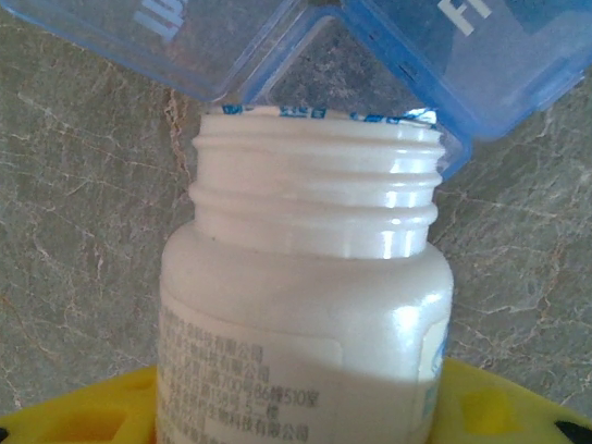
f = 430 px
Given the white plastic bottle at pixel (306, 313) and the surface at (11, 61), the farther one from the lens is the surface at (11, 61).
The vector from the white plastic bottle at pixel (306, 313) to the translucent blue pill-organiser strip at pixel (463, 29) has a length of 0.053 m.
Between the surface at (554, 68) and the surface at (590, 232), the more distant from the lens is the surface at (590, 232).
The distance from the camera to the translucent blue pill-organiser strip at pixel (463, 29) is 0.070 m.
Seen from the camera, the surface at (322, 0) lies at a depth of 0.089 m.
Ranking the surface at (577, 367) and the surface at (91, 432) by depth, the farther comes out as the surface at (577, 367).
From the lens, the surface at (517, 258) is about 0.110 m away.
